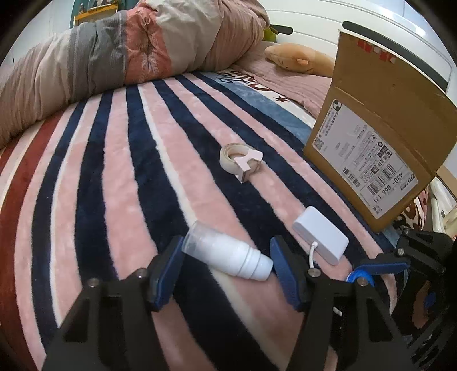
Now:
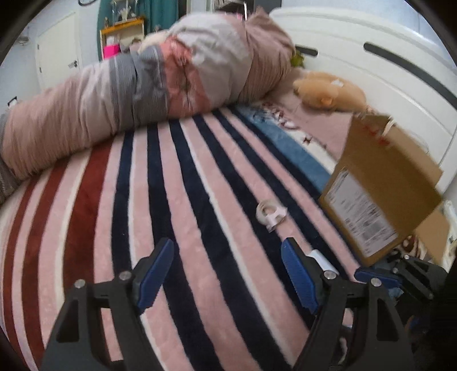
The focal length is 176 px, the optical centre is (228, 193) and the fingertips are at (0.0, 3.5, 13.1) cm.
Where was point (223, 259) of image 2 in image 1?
[168, 224]
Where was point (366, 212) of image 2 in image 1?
[372, 154]
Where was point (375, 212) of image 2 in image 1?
[386, 151]
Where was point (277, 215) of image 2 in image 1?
[250, 159]
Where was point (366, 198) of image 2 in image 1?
[371, 133]
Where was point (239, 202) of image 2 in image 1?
[196, 148]
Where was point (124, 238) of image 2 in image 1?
[48, 202]
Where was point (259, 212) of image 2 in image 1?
[223, 156]
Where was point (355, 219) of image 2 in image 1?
[358, 167]
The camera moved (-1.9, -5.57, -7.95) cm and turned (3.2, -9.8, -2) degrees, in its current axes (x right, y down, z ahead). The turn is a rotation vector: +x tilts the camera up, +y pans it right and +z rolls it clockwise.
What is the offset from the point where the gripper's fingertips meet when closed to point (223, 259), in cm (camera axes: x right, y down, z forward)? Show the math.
In image 1: (168, 224)
Lens distortion: too large to triangulate
Estimated depth: about 21.3 cm
Right of the camera: about -0.6 cm
Down from the camera: about 8.5 cm
Offset = (right, down, depth) - fingertips = (-0.6, 8.5, 21.3) - (0.0, 3.5, 13.1) = (-0.6, 5.0, 8.2) cm
Between the fingers? no
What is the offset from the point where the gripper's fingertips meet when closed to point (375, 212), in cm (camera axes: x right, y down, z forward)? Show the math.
In image 1: (386, 151)
Lens distortion: too large to triangulate
Estimated depth: about 17.1 cm
Right of the camera: about 19.6 cm
Down from the camera: about 2.6 cm
Offset = (right, down, depth) - fingertips = (19.6, 2.6, 17.1) - (0.0, 3.5, 13.1) = (19.6, -0.9, 4.0) cm
Between the fingers? no
